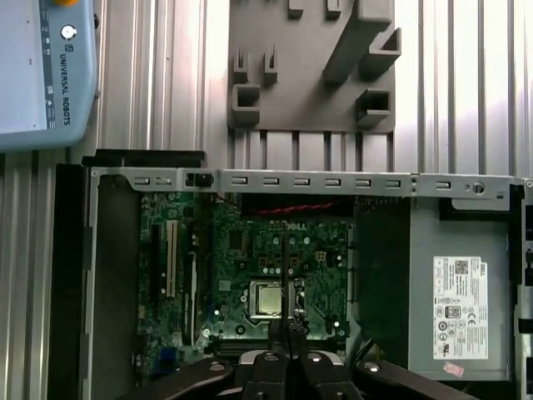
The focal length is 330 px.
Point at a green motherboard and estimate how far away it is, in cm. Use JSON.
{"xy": [211, 262], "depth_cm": 37.5}
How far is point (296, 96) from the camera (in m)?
0.404
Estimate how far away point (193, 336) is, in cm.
31.3
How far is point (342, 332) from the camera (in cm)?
38.7
